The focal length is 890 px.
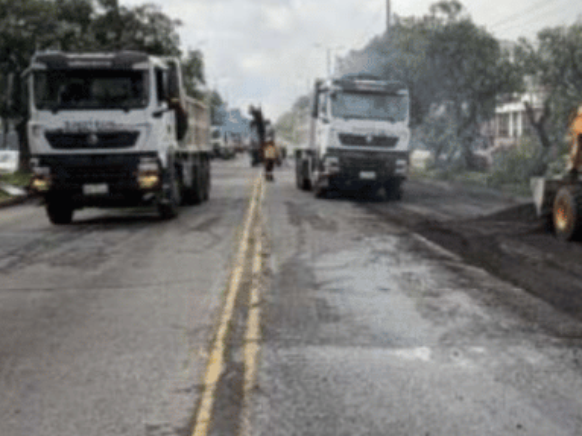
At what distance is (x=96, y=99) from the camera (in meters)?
17.2

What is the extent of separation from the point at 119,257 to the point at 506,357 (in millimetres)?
7502

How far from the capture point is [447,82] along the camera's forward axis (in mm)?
44652

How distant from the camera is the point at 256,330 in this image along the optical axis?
24.9ft

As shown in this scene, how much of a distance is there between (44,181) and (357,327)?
424 inches

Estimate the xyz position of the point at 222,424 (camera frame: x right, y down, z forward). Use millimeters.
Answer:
(-382, 1175, 5162)

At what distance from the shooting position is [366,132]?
2339 cm

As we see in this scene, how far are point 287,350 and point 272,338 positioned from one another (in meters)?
0.44

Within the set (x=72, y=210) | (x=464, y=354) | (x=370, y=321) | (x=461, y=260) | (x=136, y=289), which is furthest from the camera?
(x=72, y=210)

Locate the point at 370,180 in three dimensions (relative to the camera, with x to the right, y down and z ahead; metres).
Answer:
(2.11, -1.01, 23.63)

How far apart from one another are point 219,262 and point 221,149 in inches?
2485

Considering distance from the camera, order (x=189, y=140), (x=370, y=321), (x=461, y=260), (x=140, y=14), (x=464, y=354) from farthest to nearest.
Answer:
(x=140, y=14)
(x=189, y=140)
(x=461, y=260)
(x=370, y=321)
(x=464, y=354)

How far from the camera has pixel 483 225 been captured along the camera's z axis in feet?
54.7

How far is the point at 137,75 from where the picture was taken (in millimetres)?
17315

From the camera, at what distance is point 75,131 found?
1687 centimetres

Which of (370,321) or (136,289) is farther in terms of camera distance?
(136,289)

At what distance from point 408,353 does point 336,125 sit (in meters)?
17.0

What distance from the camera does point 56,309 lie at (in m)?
8.99

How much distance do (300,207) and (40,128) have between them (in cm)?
684

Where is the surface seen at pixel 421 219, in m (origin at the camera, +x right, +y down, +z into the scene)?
(2.70, 0.03, 18.25)

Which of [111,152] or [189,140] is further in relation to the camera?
[189,140]

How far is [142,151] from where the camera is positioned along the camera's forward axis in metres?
17.0

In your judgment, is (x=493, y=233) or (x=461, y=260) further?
(x=493, y=233)
